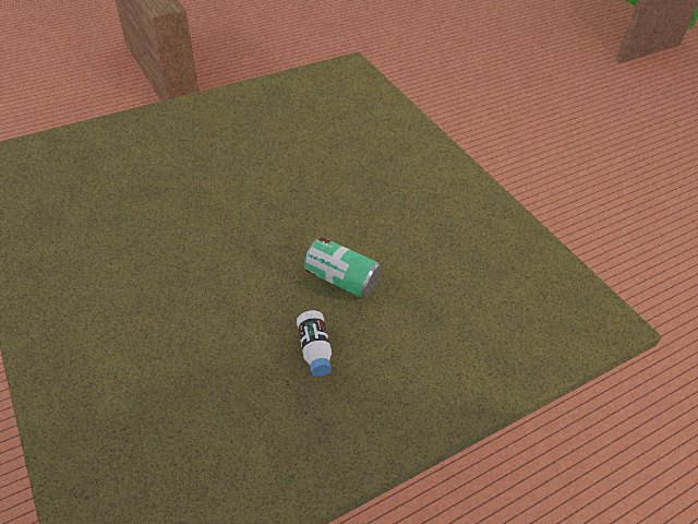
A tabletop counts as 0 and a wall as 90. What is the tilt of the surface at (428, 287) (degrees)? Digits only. 0
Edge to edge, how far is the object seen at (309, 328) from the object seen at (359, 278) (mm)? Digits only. 69
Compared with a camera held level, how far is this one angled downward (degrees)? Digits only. 47
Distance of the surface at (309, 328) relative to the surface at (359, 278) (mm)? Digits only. 123
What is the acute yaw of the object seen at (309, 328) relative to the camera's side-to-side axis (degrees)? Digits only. 78
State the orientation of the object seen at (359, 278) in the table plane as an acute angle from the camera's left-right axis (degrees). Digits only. 31
